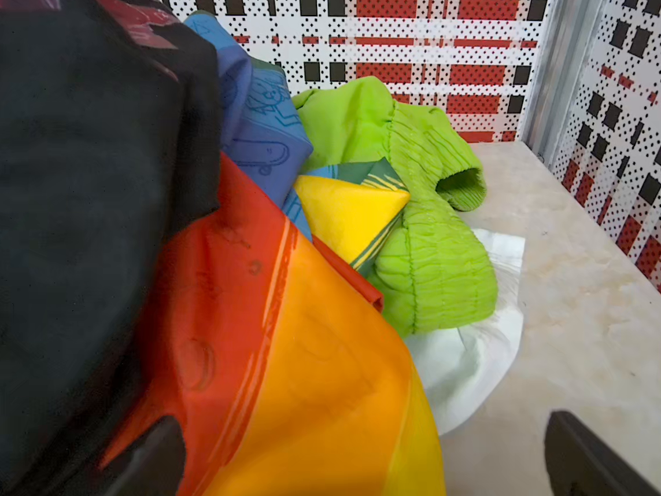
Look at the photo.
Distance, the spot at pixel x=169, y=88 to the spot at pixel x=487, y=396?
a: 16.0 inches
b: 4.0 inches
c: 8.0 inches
c
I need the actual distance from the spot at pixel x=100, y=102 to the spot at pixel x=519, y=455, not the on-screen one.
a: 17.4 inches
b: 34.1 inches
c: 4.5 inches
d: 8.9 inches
d
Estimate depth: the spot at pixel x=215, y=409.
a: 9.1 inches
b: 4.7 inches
b
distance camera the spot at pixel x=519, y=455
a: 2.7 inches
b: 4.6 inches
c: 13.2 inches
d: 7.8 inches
d
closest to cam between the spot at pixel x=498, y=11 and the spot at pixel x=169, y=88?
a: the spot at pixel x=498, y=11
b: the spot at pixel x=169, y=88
b
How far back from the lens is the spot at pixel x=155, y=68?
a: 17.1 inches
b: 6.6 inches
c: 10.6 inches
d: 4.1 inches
d
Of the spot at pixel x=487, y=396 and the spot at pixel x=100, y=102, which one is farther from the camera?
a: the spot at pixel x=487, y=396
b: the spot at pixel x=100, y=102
a
